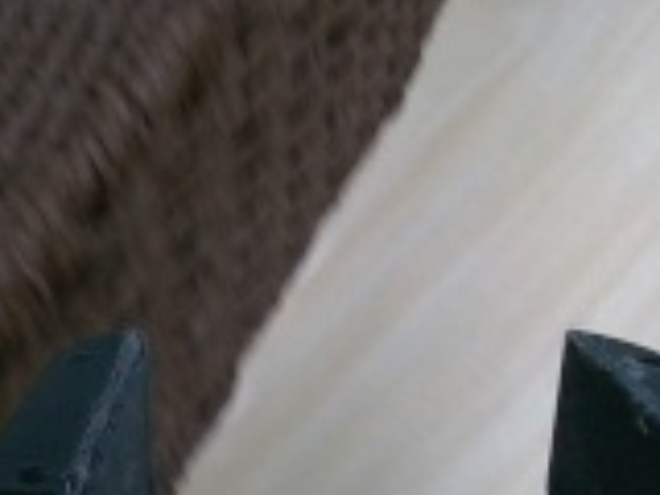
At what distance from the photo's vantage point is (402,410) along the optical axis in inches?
9.46

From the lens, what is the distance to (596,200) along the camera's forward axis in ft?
0.974

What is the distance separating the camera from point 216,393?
0.233 metres

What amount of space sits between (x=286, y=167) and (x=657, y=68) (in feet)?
0.576

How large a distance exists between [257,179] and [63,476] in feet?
0.504

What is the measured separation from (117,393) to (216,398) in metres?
0.149

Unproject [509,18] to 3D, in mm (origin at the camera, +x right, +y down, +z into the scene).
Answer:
(68, -87, 358)

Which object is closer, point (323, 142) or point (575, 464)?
point (575, 464)

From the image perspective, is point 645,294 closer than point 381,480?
No

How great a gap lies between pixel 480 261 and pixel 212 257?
0.101 m

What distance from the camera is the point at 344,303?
263 mm

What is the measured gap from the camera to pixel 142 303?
0.177 meters

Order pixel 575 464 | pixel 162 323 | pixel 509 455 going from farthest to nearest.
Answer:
pixel 509 455 > pixel 162 323 > pixel 575 464

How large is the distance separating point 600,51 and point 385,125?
0.306ft

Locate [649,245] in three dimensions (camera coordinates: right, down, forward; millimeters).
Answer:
(99, 0, 285)

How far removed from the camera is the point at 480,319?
10.32 inches

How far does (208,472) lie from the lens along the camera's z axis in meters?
0.224

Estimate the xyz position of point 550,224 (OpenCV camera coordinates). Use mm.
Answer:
(69, -6, 288)

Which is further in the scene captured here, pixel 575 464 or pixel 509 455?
pixel 509 455

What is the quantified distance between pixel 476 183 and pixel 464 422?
90 mm

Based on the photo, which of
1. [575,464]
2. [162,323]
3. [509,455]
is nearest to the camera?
[575,464]

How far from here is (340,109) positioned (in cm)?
26.3

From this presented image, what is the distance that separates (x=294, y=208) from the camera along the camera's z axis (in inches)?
9.92
